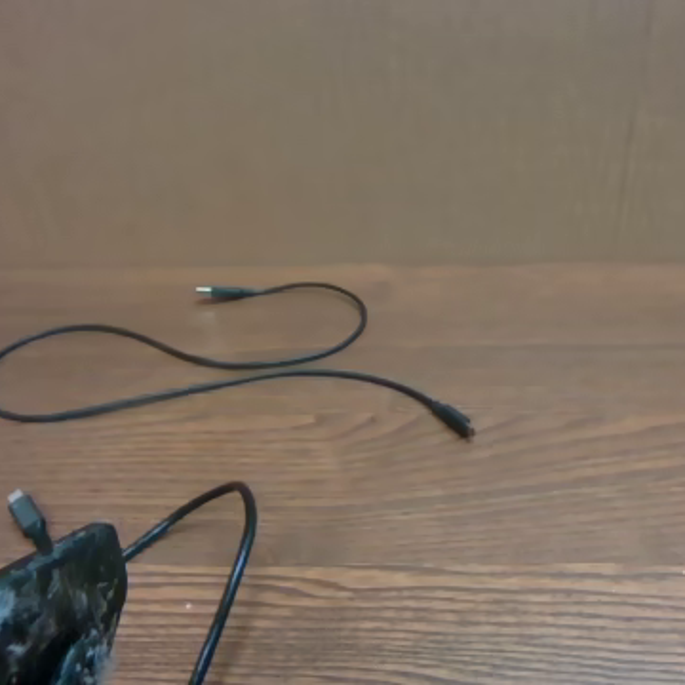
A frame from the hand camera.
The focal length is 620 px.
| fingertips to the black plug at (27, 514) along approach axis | 17.6 centimeters |
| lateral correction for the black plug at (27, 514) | left |
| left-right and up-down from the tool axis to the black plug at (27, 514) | left 21.1 centimeters, down 14.8 centimeters |
